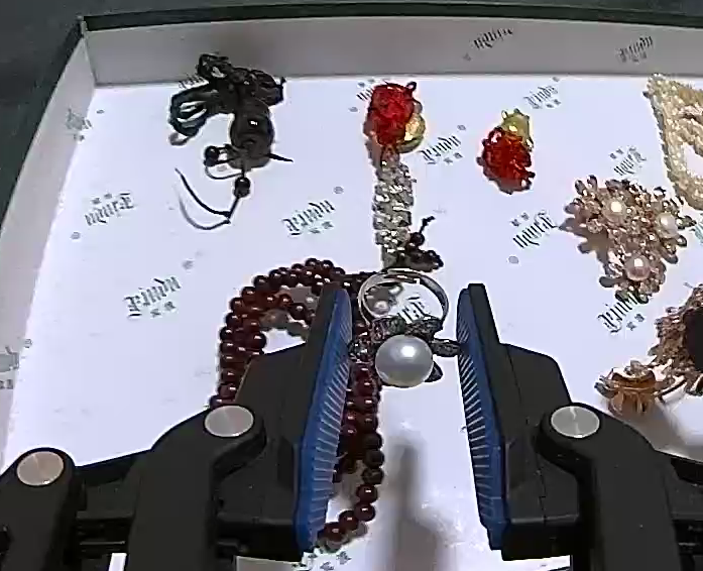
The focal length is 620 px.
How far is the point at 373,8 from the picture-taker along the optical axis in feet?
0.754

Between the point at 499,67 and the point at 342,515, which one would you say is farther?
the point at 499,67

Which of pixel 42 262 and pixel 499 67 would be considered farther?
pixel 499 67

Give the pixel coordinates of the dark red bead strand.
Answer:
(254, 348)

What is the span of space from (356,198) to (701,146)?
149mm

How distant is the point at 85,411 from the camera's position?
0.167 m

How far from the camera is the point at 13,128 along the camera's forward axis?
24.0cm

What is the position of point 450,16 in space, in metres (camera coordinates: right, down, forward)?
(0.040, -0.109, 0.235)

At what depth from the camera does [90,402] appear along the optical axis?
169 millimetres

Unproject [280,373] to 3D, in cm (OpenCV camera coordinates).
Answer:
(-1.1, 1.4, 9.9)

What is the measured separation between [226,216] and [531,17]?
0.492 ft

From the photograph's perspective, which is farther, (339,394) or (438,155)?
(438,155)

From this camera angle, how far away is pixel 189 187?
0.216 metres

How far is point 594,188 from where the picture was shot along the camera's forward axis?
21.3 cm

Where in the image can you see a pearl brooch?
[402,360]

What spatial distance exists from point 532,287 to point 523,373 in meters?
0.105

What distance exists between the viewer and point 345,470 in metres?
0.156

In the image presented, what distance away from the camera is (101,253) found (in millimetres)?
198

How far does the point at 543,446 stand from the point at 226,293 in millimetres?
130
